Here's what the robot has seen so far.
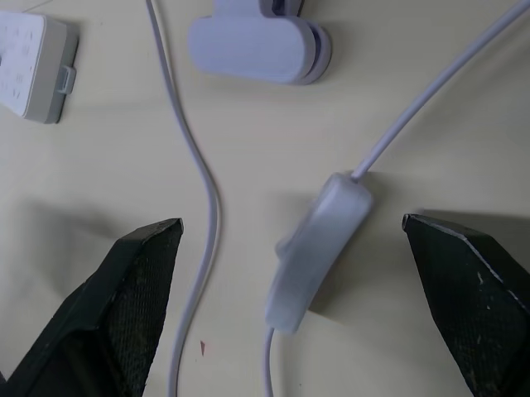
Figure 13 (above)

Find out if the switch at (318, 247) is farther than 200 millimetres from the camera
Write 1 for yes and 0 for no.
0
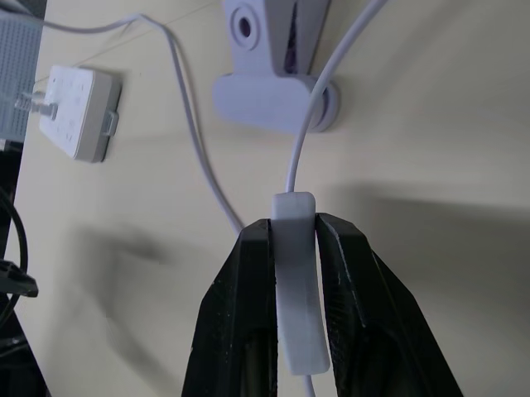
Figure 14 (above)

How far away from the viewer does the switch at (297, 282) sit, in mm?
~97 millimetres
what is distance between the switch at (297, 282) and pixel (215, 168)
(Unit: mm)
~123 millimetres
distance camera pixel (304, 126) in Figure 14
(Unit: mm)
~137 millimetres
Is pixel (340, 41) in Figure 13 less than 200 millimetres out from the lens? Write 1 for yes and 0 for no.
1
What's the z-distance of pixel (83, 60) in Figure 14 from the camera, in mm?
~387 millimetres
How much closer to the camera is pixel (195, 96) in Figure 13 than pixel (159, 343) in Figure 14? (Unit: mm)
42 millimetres
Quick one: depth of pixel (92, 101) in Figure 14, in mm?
~291 millimetres
